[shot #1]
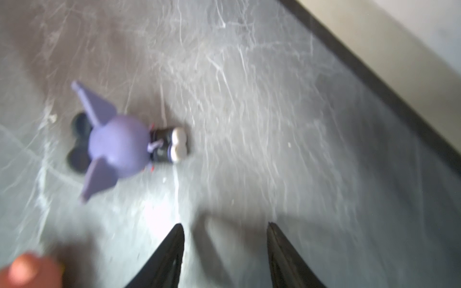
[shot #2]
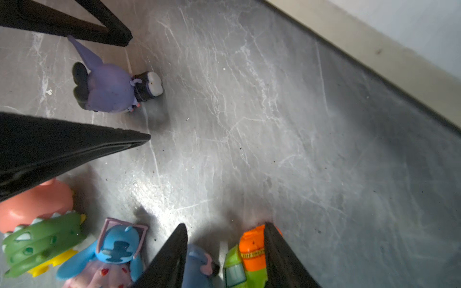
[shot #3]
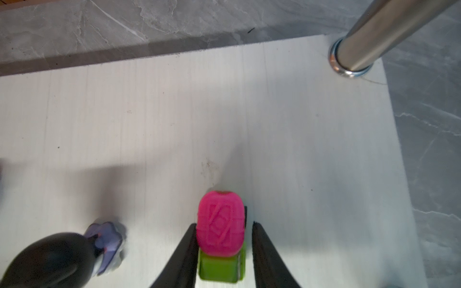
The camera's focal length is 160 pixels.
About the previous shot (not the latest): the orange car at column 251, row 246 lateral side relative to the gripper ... Right.
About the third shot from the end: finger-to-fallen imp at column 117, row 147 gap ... 2.9 inches.
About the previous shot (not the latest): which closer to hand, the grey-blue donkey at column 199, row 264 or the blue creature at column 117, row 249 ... The grey-blue donkey.
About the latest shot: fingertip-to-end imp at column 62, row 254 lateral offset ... 3.1 inches to the left.
